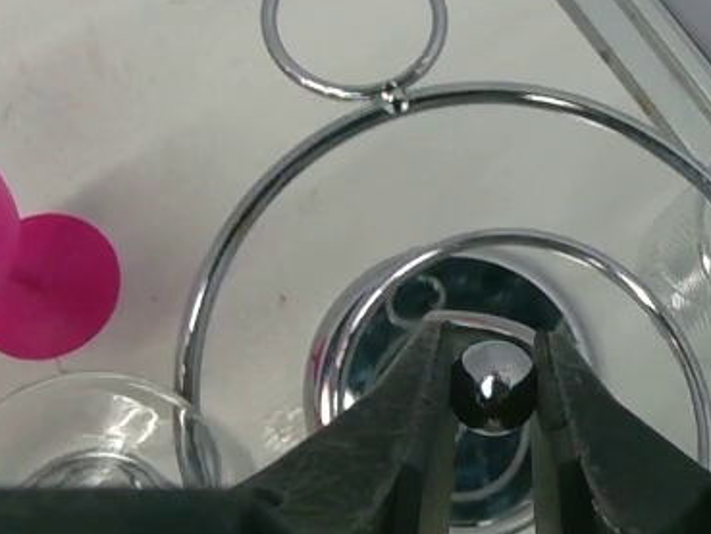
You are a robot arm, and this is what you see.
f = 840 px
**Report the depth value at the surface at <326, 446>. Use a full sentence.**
Seen from the camera, the surface at <326, 446> lies at a depth of 3.7 inches.

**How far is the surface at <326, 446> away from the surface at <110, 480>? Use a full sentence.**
Going straight from the surface at <326, 446> to the surface at <110, 480> covers 14.7 inches.

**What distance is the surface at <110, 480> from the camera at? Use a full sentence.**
The scene depth at the surface at <110, 480> is 17.2 inches.

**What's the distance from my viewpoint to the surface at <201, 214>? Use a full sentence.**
Measured from the camera, the surface at <201, 214> is 18.0 inches away.

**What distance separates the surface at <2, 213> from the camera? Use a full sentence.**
The distance between the lens and the surface at <2, 213> is 13.3 inches.

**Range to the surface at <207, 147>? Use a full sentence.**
The range from the camera to the surface at <207, 147> is 18.3 inches.

